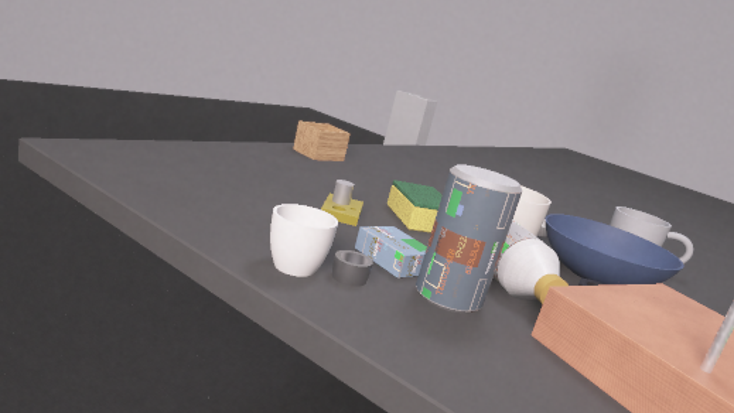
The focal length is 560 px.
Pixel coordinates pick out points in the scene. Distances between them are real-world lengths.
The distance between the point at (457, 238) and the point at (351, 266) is 9.6 cm.
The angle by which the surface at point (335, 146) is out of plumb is 0°.
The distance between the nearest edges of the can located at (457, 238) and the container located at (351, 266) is 4.6 cm.
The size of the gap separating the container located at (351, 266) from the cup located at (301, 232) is 0.7 cm.
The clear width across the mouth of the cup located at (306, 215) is 5.2 cm.
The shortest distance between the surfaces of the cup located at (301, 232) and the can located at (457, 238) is 8.5 cm.
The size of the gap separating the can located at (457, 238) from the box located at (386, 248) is 1.2 cm.
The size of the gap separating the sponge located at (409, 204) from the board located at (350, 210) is 4.8 cm.
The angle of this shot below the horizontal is 16°.
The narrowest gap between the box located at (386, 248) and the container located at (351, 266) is 3.5 cm.
